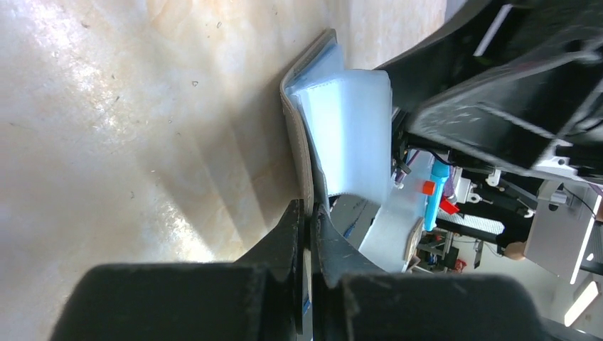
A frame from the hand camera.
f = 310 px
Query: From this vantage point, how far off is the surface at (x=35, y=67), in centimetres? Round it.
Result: Depth: 8 centimetres.
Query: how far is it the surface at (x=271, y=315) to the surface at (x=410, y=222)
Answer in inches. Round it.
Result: About 30 inches, straight-line.
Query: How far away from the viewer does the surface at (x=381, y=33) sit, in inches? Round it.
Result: It's about 12 inches away.
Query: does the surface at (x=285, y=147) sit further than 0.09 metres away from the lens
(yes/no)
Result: yes
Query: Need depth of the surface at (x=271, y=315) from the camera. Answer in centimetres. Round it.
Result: Estimated at 4 centimetres.
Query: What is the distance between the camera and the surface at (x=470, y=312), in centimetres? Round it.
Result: About 3 centimetres from the camera.
